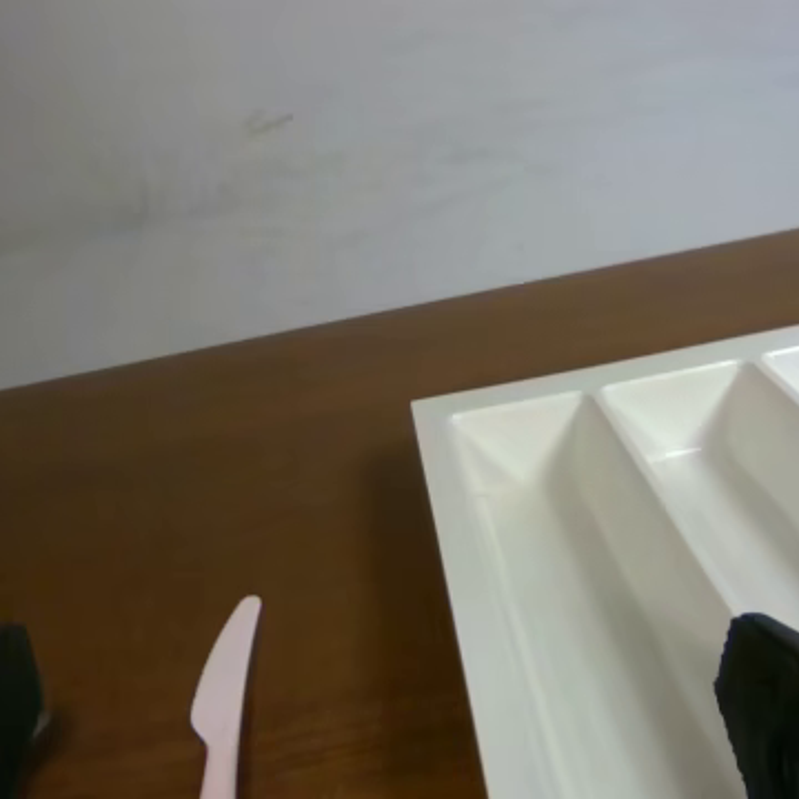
Operator: What lateral offset separates the knife from the gripper's fingertips?
1: right: 69 millimeters
2: left: 69 millimeters
Robot: 2
Operator: wrist view, fingers at the knife, up or down?
1: up
2: down
Robot: 2
Operator: How far does the hand have to reach forward to get level with the knife?
1: 140 millimeters
2: 18 millimeters
3: 71 millimeters
4: 36 millimeters
Robot: 1
